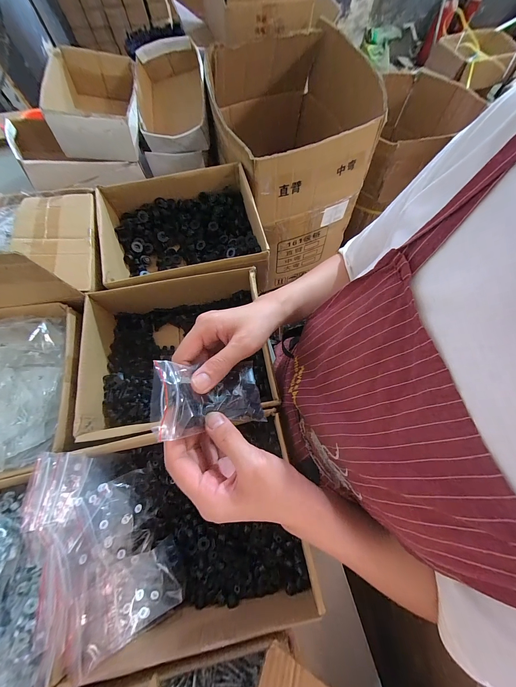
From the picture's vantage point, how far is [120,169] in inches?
24.00

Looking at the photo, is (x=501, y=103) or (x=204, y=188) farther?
(x=204, y=188)

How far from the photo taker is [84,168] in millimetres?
575

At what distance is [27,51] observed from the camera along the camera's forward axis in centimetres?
144.4

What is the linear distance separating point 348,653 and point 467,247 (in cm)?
57.2

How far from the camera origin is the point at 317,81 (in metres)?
0.76

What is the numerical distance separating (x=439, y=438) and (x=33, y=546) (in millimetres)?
483

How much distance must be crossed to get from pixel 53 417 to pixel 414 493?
0.48 m

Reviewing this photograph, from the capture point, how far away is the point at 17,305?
1.369 feet

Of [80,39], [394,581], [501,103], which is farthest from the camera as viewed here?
[80,39]

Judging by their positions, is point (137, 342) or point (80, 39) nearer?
point (137, 342)

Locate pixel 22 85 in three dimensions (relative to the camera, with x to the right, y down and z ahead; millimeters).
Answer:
(-1479, -1619, 1540)

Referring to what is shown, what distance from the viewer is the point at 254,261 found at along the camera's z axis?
46.8 centimetres

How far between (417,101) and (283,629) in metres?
1.58

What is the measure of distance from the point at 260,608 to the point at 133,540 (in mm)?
196

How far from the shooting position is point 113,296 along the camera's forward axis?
44.3 cm

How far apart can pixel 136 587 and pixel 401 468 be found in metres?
0.38

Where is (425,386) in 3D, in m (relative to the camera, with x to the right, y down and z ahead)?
(0.123, 0.032, 0.181)

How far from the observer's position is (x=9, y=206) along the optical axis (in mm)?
506

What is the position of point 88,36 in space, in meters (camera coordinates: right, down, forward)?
(-0.956, -1.736, 1.385)

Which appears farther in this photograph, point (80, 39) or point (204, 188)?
point (80, 39)

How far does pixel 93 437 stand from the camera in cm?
36.0

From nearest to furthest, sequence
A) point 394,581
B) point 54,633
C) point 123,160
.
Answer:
point 394,581
point 54,633
point 123,160
